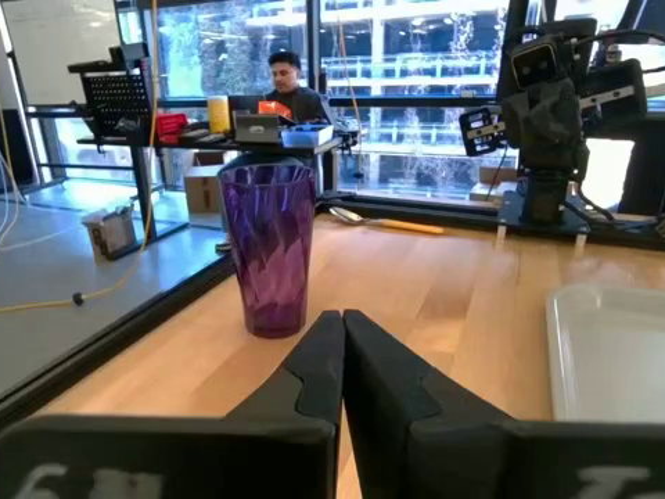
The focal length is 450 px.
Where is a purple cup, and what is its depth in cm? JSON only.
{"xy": [269, 193], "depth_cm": 38.4}
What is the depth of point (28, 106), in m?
4.520
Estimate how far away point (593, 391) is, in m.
0.361
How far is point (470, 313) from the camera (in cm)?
48.8
